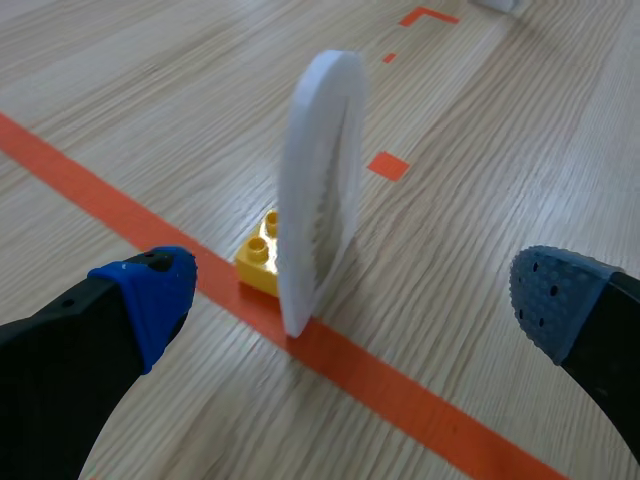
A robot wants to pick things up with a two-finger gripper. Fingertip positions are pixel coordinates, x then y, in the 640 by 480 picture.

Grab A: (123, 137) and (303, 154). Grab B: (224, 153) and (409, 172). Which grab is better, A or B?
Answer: B

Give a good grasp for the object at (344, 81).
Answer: [[279, 137], [368, 170]]

